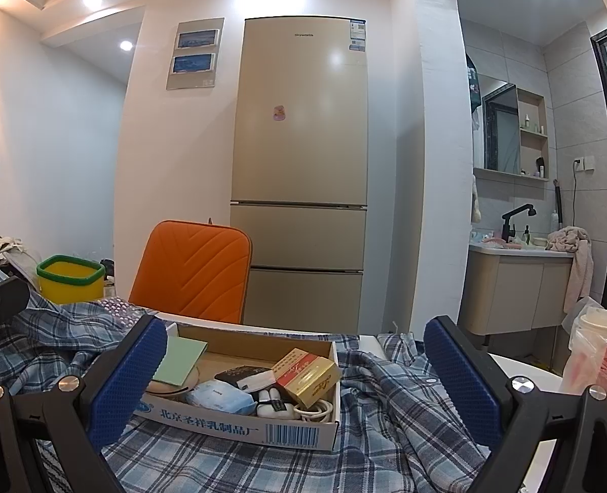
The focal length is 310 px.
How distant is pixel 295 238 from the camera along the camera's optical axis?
1.172m

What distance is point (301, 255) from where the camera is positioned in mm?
1180

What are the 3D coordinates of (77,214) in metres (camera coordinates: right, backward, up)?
(-2.387, -2.645, 0.302)

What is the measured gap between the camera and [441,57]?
1123 millimetres

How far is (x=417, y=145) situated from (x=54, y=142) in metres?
3.107

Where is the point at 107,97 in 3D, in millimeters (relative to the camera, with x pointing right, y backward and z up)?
(-2245, -2735, 1666)

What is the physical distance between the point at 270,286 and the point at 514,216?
4.885 feet

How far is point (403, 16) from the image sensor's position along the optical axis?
1.276 metres

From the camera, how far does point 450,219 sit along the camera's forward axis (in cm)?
121.7

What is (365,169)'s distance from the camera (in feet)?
3.728

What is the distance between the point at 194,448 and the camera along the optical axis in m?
0.238

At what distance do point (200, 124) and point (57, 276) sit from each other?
4.647 ft

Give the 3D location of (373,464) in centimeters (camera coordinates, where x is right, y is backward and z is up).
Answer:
(6.3, -22.4, -19.7)

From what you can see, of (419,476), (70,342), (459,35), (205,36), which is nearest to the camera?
(419,476)

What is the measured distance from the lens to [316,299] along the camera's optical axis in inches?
47.21

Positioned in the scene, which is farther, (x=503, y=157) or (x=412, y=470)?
(x=503, y=157)

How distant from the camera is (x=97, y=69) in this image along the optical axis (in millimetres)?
2439

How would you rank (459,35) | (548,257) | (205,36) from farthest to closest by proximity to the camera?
1. (205,36)
2. (548,257)
3. (459,35)

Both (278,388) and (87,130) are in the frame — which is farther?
(87,130)

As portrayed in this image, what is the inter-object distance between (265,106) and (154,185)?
3.107ft

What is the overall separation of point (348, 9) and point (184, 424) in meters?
2.104

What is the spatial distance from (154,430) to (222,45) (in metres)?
1.944

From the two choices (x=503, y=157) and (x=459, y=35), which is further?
(x=503, y=157)
